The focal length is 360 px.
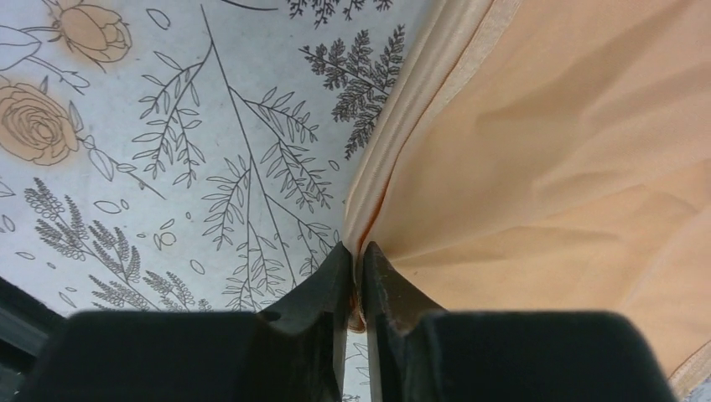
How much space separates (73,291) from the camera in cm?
14.8

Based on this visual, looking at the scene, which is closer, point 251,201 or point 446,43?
point 446,43

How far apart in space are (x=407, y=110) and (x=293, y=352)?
9.7cm

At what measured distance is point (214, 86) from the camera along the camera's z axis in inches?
4.68

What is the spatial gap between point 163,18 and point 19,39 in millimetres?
43

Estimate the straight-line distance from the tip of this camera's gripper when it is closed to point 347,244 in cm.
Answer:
1.3

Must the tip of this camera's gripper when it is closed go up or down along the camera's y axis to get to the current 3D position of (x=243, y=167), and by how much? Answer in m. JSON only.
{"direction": "up", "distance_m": 0.032}

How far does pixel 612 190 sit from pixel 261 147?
5.58 inches

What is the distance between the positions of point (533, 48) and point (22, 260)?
20.6 centimetres

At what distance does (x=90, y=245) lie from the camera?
14.0 centimetres

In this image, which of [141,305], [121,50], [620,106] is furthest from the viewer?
[141,305]

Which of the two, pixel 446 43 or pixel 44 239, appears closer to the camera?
pixel 446 43

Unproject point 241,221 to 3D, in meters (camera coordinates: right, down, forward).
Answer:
(-0.046, 0.006, 0.142)

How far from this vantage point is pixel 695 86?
0.131 metres

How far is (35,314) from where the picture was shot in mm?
152

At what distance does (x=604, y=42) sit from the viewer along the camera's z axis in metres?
0.123

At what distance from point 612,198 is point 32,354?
0.265 m

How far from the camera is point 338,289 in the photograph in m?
0.096

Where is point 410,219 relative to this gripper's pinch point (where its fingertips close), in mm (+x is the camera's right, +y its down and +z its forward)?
(22, -12, -2)

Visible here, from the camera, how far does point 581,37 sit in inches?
4.80

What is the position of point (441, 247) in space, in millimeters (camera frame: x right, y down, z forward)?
(35, 18, 154)

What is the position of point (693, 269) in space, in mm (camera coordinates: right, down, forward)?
(164, 31, 175)

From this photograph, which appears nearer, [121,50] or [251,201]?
[121,50]

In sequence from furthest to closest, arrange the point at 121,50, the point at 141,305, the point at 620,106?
the point at 141,305
the point at 620,106
the point at 121,50

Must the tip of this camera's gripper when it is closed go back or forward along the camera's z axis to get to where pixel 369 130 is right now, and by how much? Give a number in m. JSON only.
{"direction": "back", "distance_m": 0.019}

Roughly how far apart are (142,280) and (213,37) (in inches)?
4.01

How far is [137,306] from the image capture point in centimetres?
15.4
